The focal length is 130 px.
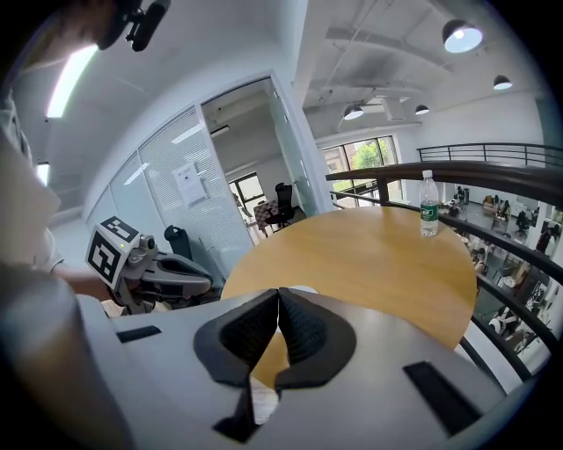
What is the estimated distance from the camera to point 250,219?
4.382m

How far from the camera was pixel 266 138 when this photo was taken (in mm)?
3711

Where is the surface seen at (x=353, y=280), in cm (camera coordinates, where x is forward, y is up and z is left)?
(34.4, -17.3, -21.2)

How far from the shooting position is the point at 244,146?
12.245 ft

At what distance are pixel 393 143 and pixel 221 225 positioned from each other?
7.301 meters

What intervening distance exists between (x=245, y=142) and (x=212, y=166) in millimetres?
2984

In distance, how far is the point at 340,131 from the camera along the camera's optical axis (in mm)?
3808

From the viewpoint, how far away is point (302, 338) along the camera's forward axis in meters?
0.067

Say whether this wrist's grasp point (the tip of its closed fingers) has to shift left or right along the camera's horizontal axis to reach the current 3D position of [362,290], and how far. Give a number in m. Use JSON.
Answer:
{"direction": "right", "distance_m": 0.226}

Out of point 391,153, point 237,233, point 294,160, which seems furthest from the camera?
point 391,153

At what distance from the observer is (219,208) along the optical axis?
4.928ft

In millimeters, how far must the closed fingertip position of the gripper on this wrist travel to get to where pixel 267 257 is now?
582

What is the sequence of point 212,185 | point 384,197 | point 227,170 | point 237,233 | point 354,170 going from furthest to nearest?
point 227,170, point 237,233, point 212,185, point 354,170, point 384,197

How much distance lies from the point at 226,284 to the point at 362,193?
19.056 ft

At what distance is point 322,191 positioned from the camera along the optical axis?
57.15 inches

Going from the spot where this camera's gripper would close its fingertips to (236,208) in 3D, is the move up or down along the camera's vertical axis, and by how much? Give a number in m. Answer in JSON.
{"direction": "up", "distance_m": 0.212}

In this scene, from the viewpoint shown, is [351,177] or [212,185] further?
[212,185]

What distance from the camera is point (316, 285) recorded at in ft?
1.273

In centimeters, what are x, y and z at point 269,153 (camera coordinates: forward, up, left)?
(386.5, 215.8, 36.3)

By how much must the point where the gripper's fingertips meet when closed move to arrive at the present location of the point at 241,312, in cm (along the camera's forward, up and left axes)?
(-4.1, 0.1, 1.6)

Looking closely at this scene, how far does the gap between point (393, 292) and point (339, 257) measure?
0.233 meters

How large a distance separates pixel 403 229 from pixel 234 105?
4.135m

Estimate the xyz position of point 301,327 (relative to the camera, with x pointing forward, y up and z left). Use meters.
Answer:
(0.070, -0.066, -0.013)

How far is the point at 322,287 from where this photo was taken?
0.367 metres

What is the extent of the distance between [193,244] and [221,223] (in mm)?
534

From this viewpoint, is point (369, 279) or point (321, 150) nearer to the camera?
point (369, 279)
